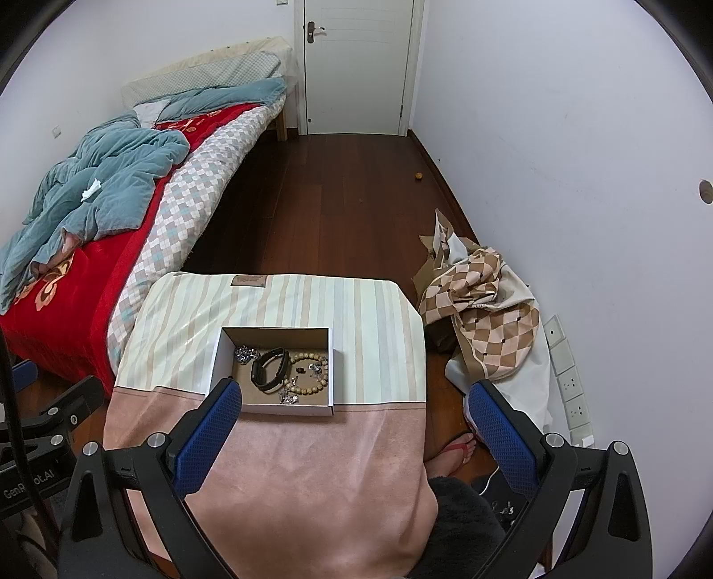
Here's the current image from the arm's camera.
The spot at pixel (175, 359): less than 90 cm from camera? Reply YES or NO.
YES.
what depth is the spot at pixel (347, 285) at
(in centimetres) A rough figure will do.
The camera is 53 cm from the spot at pixel (347, 285).
how far away is the spot at pixel (161, 258) from the camera in this shot
(in centimetres) A rough figure will do.
Around 56 cm.
